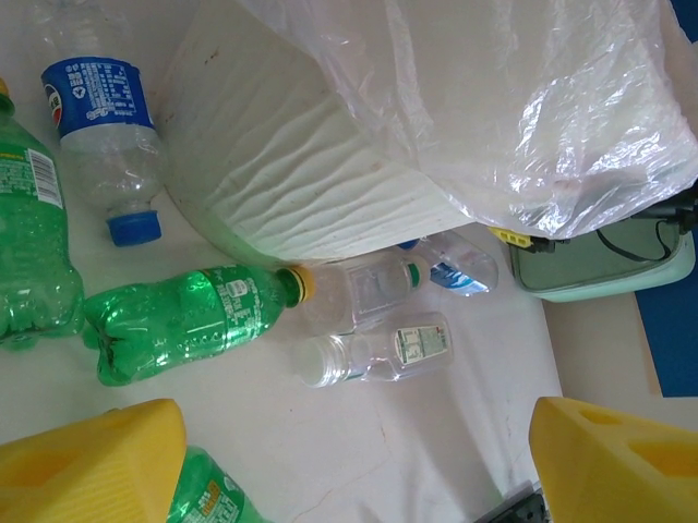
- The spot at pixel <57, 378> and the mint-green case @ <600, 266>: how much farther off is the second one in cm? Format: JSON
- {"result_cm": 33.8}
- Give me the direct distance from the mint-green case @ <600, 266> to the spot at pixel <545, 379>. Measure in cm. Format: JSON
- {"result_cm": 20.1}
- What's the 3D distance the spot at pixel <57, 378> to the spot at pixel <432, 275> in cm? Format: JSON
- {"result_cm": 36.5}
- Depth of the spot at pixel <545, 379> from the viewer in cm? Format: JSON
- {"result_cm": 67.2}
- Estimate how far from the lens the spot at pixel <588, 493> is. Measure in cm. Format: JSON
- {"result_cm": 7.2}
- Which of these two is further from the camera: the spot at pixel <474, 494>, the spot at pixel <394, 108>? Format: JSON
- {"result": "spot at pixel <474, 494>"}
